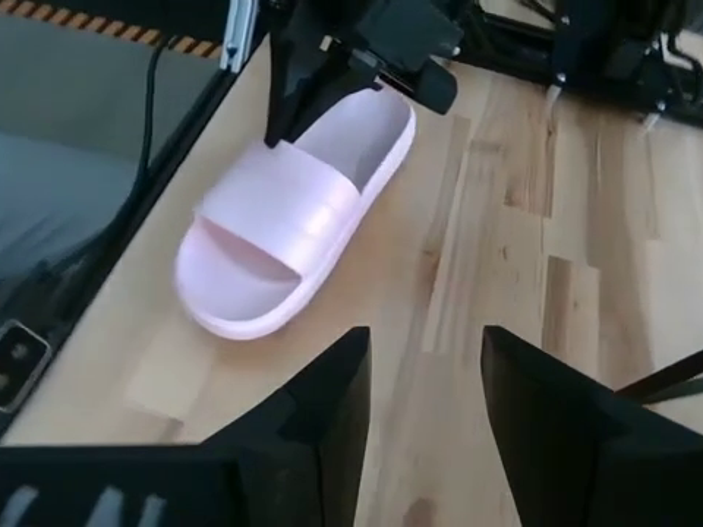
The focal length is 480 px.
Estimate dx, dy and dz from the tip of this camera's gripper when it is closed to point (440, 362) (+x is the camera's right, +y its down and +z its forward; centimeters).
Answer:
(4.4, 5.1, 22.4)

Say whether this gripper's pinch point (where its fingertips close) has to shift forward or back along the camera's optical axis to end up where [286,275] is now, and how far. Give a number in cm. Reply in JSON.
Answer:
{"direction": "forward", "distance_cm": 20.6}

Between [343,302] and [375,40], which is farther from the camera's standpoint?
[343,302]

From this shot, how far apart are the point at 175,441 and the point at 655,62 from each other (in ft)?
1.829

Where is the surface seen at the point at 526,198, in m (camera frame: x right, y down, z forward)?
(0.158, -0.059, 0.416)

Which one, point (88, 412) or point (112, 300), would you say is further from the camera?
point (112, 300)

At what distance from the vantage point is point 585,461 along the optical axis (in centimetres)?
6.0

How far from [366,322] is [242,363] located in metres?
0.090

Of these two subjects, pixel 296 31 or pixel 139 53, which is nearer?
pixel 296 31

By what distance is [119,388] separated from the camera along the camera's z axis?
0.311 meters

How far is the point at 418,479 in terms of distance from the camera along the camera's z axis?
29.2 cm

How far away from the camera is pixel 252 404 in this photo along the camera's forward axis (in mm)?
311

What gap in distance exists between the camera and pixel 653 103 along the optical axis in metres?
0.462

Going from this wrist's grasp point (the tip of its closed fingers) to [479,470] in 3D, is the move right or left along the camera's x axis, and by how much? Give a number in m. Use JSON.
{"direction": "right", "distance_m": 0.063}

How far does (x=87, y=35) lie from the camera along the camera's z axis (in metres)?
1.782

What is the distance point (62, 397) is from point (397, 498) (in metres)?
0.216

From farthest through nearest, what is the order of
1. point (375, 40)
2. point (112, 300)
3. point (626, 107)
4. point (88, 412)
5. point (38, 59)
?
point (38, 59)
point (626, 107)
point (112, 300)
point (88, 412)
point (375, 40)

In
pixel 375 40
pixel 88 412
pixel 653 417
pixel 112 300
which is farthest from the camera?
pixel 112 300

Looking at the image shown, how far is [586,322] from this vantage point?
0.355 m

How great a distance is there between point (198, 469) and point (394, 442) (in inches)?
11.32

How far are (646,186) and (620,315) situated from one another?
0.502 feet

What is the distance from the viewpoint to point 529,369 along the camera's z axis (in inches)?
3.13

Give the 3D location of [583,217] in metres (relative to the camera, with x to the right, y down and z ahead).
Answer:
(0.208, -0.041, 0.409)

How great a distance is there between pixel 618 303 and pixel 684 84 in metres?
0.277

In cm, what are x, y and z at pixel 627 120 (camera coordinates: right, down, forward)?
(29.4, -15.2, 48.0)

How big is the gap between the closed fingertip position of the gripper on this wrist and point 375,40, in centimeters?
20.5

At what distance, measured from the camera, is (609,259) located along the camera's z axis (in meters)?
0.387
